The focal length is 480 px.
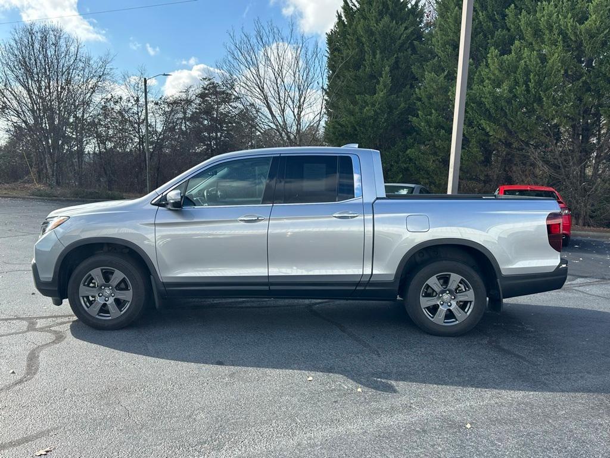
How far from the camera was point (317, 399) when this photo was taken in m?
3.56

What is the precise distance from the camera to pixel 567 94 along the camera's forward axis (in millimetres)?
16031

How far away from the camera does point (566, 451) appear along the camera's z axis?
2.90m

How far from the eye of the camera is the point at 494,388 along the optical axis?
12.3 ft

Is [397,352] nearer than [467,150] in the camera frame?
Yes

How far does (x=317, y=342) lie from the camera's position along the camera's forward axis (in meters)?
4.80

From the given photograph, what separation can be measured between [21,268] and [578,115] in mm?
16728

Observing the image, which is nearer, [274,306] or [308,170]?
[308,170]

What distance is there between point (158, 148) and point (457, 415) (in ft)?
104

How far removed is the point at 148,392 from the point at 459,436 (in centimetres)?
225

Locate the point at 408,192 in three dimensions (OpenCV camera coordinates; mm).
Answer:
(2631, -933, 12281)

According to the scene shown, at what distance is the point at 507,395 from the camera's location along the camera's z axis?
12.0 ft

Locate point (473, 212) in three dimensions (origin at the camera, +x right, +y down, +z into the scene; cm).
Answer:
(166, -16, 477)

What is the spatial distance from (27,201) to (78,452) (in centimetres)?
2557

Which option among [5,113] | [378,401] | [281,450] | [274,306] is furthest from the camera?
[5,113]

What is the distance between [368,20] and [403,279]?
62.7 ft

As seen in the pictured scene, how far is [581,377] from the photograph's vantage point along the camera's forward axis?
3975mm

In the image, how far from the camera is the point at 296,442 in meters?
3.00

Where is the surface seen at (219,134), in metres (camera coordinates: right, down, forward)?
(-5.78, -6.38, 32.62)

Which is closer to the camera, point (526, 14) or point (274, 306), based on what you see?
point (274, 306)

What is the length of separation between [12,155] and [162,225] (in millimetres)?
34349

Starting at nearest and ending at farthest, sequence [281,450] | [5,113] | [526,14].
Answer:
[281,450]
[526,14]
[5,113]

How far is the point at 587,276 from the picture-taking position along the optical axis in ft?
28.0
